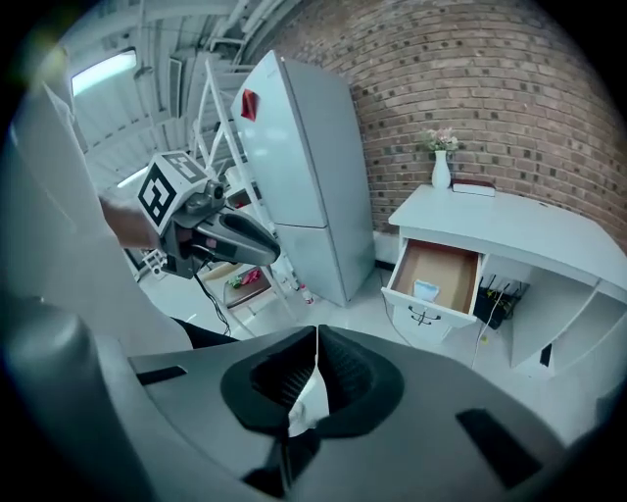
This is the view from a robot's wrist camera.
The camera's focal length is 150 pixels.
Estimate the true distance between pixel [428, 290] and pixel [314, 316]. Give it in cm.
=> 93.1 cm
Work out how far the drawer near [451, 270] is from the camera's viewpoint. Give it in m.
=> 0.513 m
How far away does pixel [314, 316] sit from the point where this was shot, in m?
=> 1.221 m
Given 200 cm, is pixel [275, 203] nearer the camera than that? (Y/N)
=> Y
